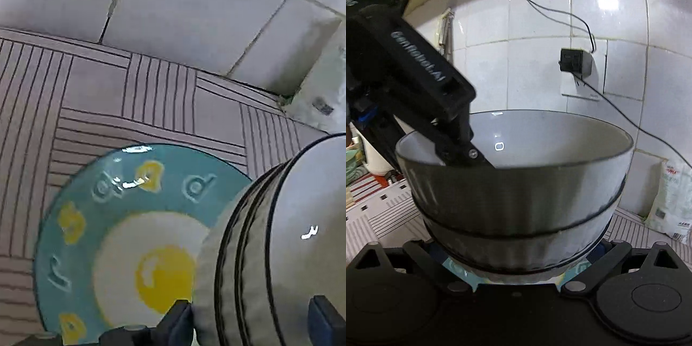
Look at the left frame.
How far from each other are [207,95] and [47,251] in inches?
9.95

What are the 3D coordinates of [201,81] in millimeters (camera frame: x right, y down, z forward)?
(29, -99, 432)

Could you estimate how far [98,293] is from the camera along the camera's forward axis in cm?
26.4

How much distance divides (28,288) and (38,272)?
0.151 ft

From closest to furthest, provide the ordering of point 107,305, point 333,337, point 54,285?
point 333,337 → point 54,285 → point 107,305

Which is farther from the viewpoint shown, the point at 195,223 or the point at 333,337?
the point at 195,223

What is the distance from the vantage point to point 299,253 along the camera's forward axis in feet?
0.583

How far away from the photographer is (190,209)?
1.057 ft

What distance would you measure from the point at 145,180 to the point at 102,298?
0.096 metres

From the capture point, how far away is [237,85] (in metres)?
0.455

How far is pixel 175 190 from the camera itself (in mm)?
322

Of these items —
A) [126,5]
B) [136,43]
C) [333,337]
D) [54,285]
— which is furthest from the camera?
[136,43]

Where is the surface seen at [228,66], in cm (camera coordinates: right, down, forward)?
(6.0, -12.3, 45.1)

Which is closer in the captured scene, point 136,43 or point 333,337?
point 333,337

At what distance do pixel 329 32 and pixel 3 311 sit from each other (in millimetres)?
407

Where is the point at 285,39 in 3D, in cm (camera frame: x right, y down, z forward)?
(11.8, -14.8, 41.4)

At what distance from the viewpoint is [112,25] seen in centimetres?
39.8

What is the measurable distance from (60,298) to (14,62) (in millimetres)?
231

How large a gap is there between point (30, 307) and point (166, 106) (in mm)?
230

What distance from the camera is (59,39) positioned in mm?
390

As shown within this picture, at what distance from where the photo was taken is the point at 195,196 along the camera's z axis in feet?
1.065

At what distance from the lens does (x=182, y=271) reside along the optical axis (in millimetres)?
293
